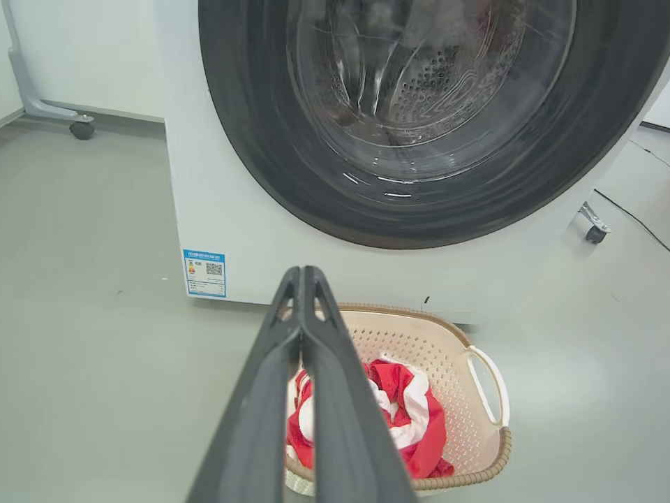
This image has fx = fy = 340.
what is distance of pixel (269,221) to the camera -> 51.7 cm
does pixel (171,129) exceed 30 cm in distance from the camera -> yes
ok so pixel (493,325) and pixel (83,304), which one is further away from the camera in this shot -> pixel (493,325)
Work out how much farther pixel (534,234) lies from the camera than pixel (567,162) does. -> 9.1 cm
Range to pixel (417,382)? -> 54.1 cm
